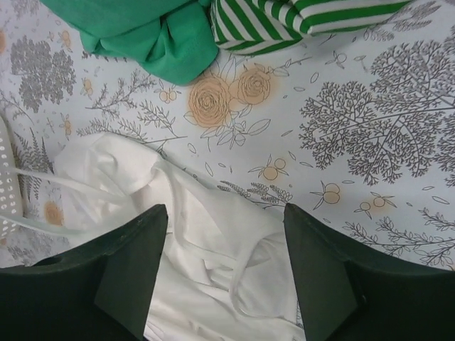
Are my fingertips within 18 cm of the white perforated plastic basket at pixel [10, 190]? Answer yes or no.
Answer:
no
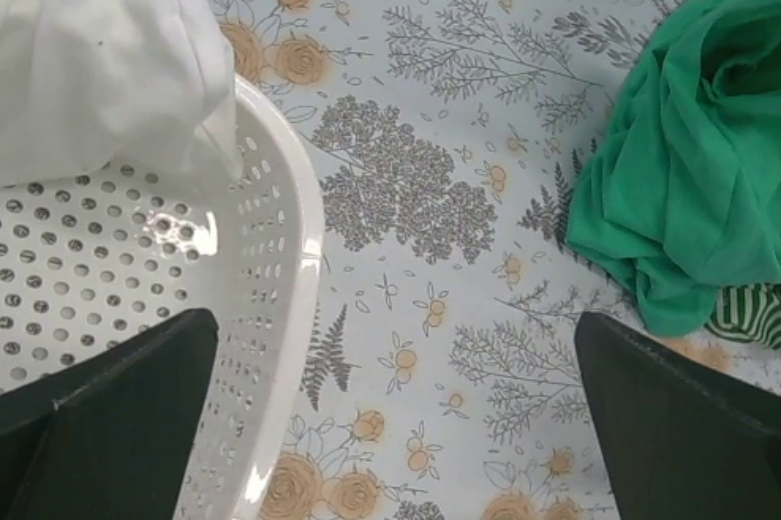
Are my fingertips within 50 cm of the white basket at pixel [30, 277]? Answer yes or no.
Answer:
yes
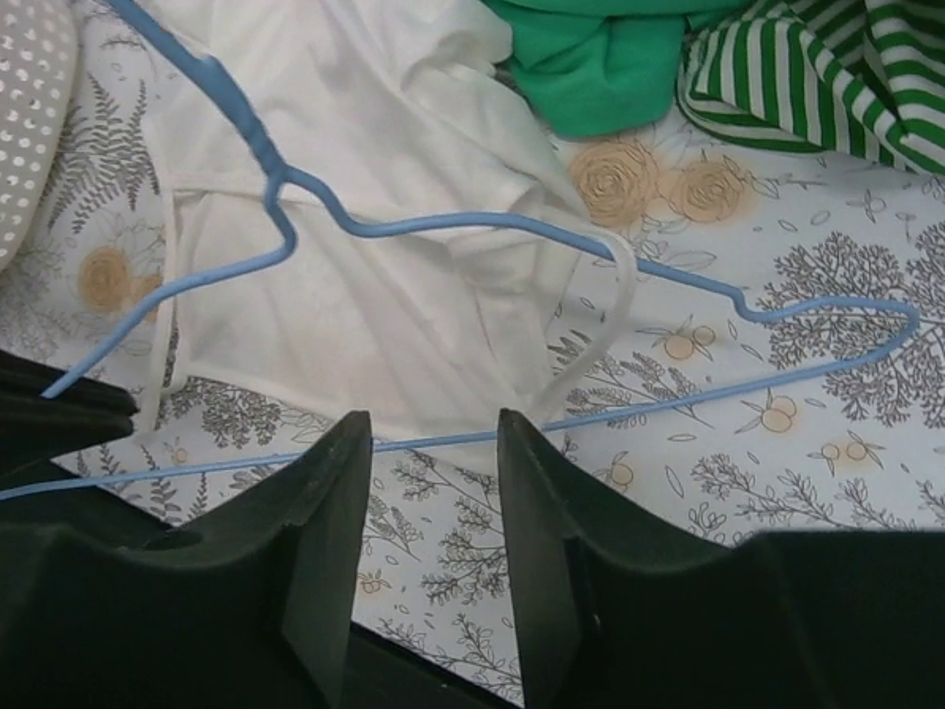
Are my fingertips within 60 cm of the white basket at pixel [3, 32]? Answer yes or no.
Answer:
yes
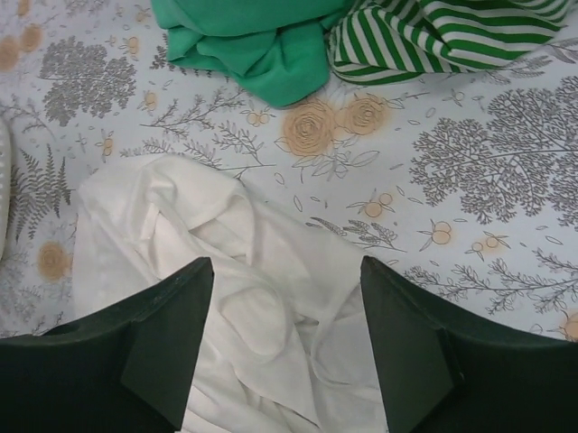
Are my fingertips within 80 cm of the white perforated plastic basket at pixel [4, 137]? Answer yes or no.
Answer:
yes
